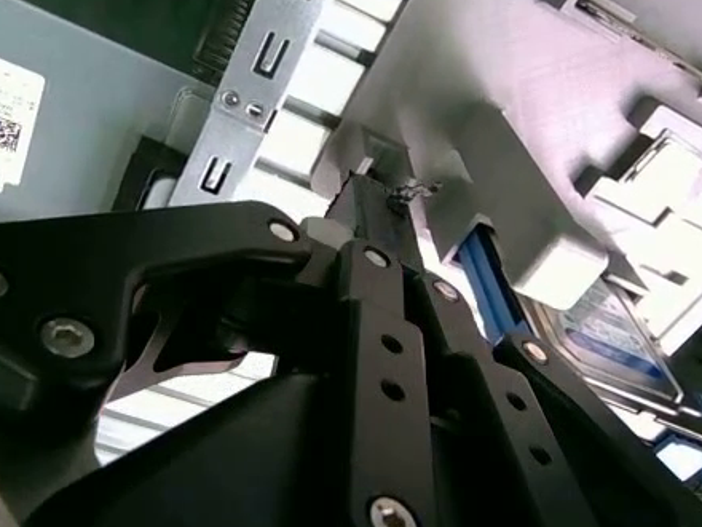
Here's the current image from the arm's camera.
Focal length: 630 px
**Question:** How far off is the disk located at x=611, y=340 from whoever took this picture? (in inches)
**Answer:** 12.3 in

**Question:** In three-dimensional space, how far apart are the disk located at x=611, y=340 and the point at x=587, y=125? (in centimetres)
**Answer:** 12.3 cm

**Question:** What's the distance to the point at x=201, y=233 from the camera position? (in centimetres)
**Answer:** 10.3 cm

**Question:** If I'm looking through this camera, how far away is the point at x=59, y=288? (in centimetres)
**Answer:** 7.8 cm

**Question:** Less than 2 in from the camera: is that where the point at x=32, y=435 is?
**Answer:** no

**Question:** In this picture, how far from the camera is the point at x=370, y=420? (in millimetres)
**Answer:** 76 mm

